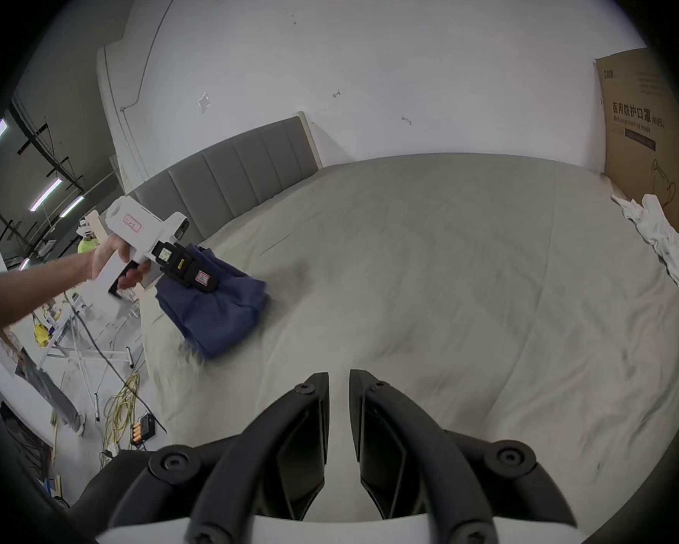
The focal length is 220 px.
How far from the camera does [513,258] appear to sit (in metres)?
0.237

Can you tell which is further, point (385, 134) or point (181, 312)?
point (385, 134)

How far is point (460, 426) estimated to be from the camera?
12.5 cm

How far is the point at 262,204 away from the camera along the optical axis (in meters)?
0.927

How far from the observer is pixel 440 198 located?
434mm

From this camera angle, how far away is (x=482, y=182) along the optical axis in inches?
17.82

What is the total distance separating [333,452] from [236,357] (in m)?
0.177

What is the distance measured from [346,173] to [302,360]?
33.01 inches

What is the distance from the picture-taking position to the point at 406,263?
30.0cm

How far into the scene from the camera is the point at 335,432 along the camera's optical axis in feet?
0.503

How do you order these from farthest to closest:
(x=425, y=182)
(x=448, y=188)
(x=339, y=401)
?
(x=425, y=182), (x=448, y=188), (x=339, y=401)

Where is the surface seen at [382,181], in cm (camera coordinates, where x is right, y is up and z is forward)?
(13.4, 28.3, 63.7)

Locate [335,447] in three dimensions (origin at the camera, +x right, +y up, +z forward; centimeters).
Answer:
(-0.4, -14.4, 14.3)

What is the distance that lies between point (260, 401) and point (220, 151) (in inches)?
38.46

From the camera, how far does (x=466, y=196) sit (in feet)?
1.347

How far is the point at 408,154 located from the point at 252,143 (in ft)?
2.419

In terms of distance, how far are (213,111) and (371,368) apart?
2310 millimetres

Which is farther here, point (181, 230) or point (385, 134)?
point (385, 134)

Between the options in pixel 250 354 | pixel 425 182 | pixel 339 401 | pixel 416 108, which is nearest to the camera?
pixel 339 401

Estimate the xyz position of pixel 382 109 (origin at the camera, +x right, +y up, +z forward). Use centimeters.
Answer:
(20.2, 77.5, 84.7)

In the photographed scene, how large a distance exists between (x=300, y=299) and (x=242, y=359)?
0.379 ft

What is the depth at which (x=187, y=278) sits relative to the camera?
0.920ft

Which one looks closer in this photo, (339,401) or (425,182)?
(339,401)
